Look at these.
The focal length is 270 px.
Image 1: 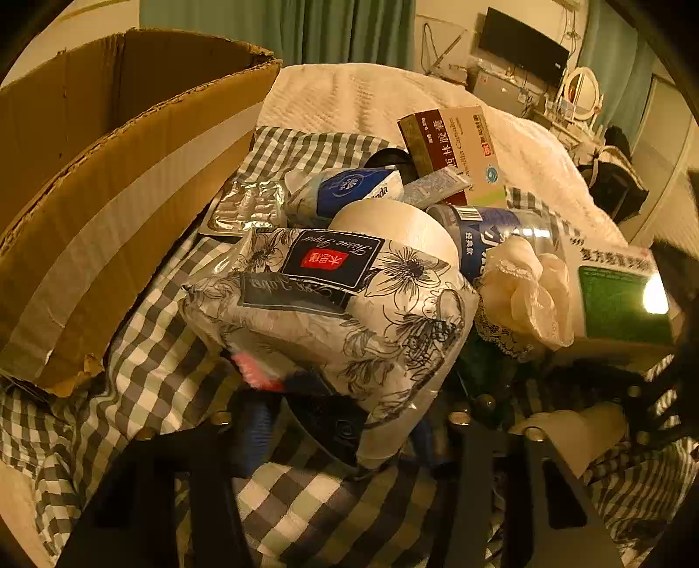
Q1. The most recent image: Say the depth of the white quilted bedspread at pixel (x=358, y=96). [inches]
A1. Approximately 13.4 inches

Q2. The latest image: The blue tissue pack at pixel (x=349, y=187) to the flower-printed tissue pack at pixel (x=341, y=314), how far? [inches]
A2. Approximately 4.2 inches

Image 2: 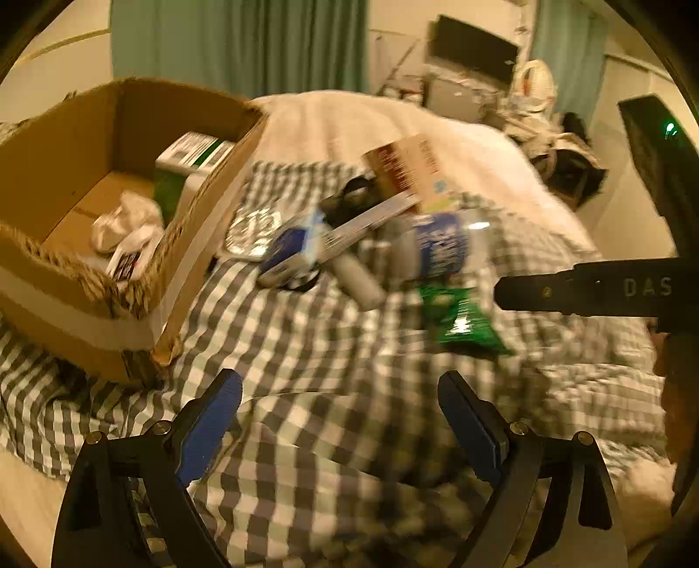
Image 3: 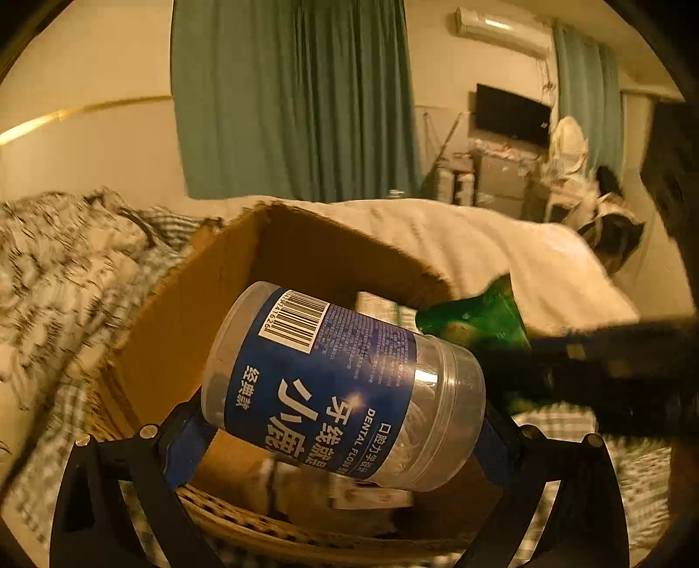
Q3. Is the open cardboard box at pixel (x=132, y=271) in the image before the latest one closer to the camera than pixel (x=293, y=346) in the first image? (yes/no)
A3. No

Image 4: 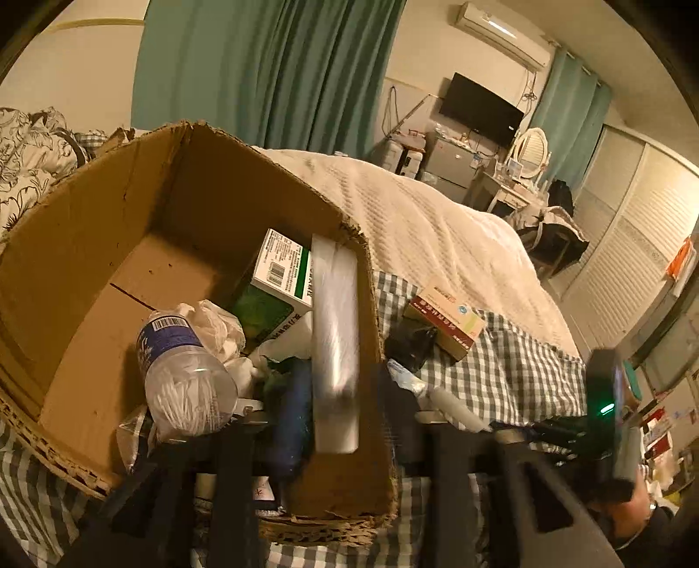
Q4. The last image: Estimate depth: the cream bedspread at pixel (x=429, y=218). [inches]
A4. Approximately 20.8 inches

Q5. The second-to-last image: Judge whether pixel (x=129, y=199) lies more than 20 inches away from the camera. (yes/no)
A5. Yes

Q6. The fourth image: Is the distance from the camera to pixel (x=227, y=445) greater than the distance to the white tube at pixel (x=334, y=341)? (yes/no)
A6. No

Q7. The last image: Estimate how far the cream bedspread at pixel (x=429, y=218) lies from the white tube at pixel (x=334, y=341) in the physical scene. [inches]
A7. Approximately 19.4 inches

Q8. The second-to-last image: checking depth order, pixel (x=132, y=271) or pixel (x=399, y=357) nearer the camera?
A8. Pixel (x=399, y=357)

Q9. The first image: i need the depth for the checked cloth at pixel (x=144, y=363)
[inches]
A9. Approximately 4.6 inches

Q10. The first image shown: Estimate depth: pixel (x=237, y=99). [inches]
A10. Approximately 5.1 inches

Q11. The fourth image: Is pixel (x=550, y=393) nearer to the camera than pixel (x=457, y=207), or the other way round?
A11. Pixel (x=550, y=393)

